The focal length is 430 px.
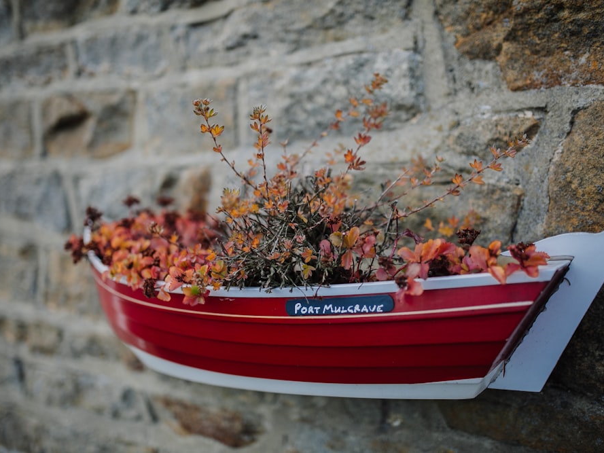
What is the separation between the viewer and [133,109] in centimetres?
118

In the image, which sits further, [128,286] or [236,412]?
[236,412]

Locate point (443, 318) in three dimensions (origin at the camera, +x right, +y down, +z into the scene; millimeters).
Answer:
(189, 123, 569)

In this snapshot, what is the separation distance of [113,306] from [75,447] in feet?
2.29

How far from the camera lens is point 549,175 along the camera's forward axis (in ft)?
2.44

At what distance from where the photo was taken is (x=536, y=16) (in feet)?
2.41

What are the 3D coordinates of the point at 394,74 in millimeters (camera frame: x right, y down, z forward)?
(187, -308, 866)

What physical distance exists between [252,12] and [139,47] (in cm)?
35

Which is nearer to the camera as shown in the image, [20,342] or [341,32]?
[341,32]

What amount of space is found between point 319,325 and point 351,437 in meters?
0.41

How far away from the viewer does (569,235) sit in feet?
1.89

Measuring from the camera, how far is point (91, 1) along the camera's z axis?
1187 millimetres

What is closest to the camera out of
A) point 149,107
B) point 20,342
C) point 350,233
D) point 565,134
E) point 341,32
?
point 350,233

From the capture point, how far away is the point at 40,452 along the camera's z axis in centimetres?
137

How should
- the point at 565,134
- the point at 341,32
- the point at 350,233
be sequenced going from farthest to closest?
the point at 341,32, the point at 565,134, the point at 350,233

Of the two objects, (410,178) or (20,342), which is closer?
(410,178)

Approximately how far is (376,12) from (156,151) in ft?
2.13

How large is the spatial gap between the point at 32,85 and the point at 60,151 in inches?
9.0

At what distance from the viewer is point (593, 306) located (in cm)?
70

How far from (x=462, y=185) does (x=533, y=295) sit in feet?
0.63

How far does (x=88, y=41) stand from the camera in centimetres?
120

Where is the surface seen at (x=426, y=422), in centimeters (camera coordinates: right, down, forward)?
(25, 39, 85)

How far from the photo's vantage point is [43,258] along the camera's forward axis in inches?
52.6
